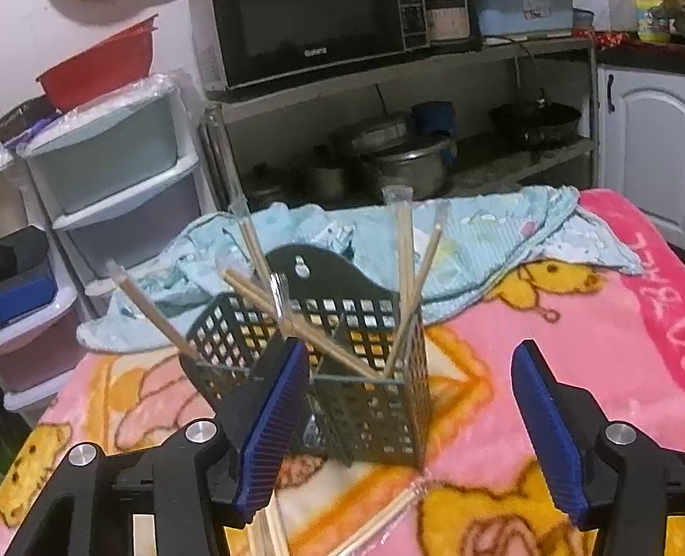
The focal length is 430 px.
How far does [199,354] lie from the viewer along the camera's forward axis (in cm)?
32.0

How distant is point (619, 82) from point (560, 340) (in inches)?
45.16

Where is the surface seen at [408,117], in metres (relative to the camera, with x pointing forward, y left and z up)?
(1.045, -0.164, 0.415)

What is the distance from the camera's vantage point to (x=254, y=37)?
69.8cm

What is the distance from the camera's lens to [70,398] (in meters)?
0.457

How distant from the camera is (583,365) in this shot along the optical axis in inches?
13.31

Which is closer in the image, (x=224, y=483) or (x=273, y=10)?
(x=224, y=483)

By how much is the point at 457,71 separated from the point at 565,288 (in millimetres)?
1128

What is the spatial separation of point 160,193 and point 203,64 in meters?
0.343

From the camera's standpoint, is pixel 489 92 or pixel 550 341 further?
pixel 489 92

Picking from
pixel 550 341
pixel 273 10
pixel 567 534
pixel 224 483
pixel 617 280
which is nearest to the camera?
pixel 224 483

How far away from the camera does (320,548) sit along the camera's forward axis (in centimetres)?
26.4

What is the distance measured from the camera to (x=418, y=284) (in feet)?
0.886

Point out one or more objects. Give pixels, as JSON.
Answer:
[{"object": "black mesh utensil caddy", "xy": [334, 370]}]

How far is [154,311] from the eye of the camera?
0.875 ft

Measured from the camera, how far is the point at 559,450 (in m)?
0.074

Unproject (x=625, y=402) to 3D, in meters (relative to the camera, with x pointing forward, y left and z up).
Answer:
(0.288, -0.229, -0.110)

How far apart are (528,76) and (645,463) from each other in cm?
163.3
